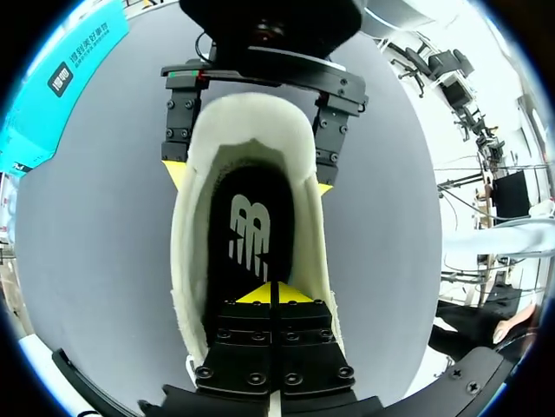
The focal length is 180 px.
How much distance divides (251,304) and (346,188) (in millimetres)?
162

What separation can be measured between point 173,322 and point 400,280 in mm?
284

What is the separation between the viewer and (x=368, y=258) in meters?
0.192

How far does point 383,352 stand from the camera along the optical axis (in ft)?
0.602

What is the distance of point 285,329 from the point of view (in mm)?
69

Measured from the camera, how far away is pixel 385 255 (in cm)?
19.7

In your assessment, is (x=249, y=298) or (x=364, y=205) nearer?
(x=249, y=298)

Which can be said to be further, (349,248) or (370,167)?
(370,167)

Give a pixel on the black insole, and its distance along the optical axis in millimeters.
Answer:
(247,229), 117 millimeters

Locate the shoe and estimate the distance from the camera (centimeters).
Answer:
(186,252), 8.1 centimeters

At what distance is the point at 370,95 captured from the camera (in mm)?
232

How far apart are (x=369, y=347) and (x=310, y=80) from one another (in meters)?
0.302

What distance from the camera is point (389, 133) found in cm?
22.7

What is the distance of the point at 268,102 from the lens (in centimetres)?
6.1

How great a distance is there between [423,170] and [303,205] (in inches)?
11.73

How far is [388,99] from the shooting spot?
24.3 centimetres

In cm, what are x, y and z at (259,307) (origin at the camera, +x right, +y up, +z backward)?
(-0.8, -4.7, -8.2)

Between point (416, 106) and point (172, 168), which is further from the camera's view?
point (416, 106)

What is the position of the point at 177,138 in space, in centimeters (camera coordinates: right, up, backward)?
(-6.6, 5.0, -10.2)
